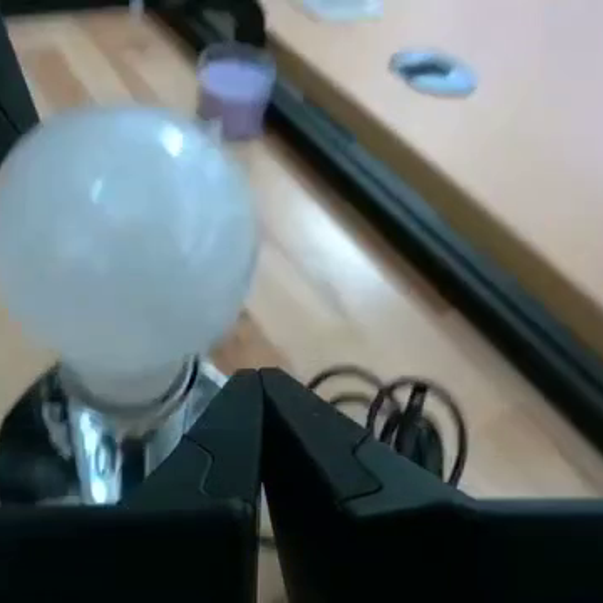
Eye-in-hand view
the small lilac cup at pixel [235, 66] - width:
46 mm
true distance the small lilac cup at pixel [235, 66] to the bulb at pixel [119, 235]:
295 mm
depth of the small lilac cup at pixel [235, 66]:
365 mm
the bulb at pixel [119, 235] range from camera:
110 mm
